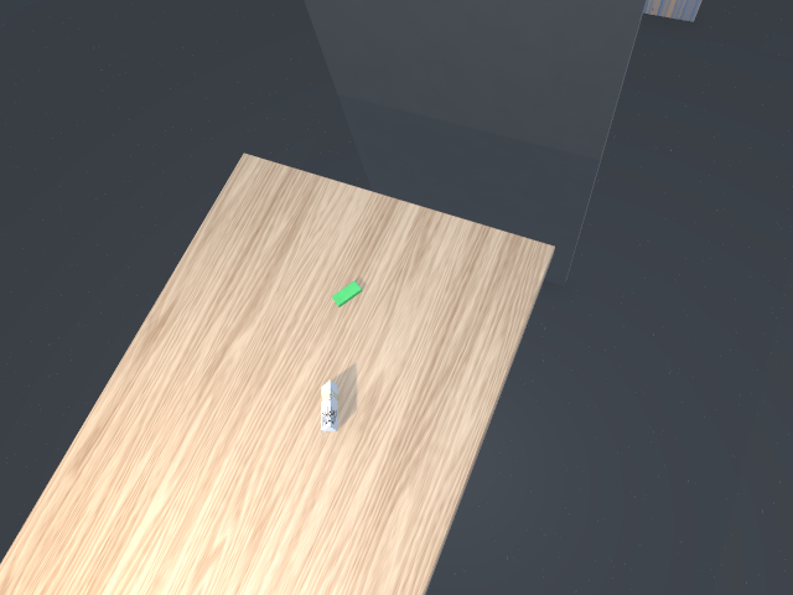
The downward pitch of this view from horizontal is 66 deg.
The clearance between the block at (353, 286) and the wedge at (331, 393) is 13 cm.
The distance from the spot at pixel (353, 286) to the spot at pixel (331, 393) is 18 cm.
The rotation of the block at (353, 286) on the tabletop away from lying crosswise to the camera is 35 deg.
